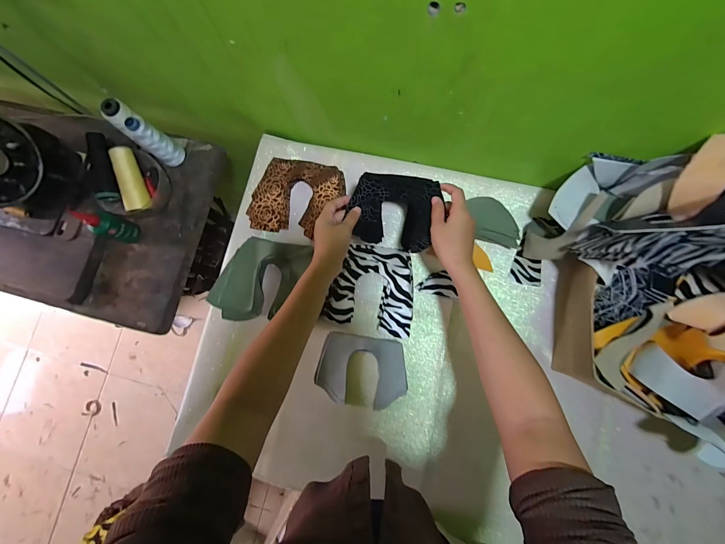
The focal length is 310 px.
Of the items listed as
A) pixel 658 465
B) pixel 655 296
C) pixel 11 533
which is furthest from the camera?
pixel 11 533

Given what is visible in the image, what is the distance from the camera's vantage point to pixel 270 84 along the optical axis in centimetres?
48.3

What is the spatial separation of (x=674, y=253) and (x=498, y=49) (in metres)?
0.291

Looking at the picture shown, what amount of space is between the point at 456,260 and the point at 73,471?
168.6 cm

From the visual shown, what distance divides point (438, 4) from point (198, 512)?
48.7cm

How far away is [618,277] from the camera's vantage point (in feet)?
1.376

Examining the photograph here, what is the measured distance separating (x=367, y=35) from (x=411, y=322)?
408 millimetres

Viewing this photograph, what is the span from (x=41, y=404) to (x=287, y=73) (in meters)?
1.712

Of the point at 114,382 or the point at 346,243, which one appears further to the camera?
the point at 114,382

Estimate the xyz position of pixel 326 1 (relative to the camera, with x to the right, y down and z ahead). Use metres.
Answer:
(-0.037, -0.276, 0.315)

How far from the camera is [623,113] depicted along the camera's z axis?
0.395 meters

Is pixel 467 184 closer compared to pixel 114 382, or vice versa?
pixel 467 184

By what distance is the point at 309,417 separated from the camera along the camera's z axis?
521 mm

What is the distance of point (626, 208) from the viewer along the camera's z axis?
1.383 feet

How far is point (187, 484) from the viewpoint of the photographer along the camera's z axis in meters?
0.240

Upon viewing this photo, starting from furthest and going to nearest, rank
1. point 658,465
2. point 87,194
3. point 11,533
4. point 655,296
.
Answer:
1. point 11,533
2. point 87,194
3. point 658,465
4. point 655,296

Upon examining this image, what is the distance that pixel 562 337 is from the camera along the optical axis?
49.5 centimetres

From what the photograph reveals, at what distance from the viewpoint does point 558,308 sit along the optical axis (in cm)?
52.3

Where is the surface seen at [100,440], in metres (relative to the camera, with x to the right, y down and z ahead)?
(-1.059, 0.680, 1.248)

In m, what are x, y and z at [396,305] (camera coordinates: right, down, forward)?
(0.059, 0.058, 0.532)

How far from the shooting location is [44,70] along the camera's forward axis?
0.562m

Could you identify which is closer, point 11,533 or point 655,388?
point 655,388

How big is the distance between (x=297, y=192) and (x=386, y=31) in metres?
0.316
